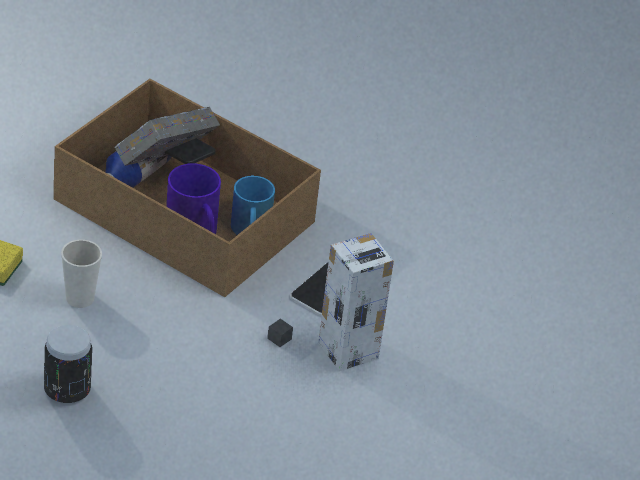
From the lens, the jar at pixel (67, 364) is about 3.62 m away.
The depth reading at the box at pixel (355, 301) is 3.70 m.
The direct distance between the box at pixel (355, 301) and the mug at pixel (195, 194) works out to 0.46 m.
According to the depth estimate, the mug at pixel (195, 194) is 4.03 m from the camera.
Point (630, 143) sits 4.33 m from the camera.
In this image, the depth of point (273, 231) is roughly 3.95 m.
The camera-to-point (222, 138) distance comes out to 4.10 m.
